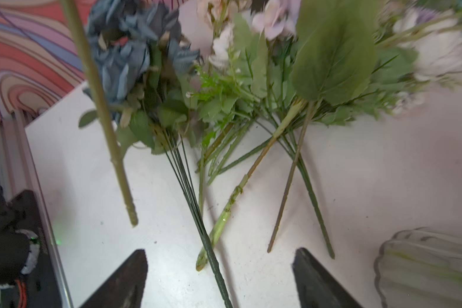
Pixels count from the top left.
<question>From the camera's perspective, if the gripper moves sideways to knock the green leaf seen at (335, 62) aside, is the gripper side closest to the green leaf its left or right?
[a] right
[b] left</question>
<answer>[a]</answer>
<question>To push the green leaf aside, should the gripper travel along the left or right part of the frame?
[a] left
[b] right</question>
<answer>[b]</answer>
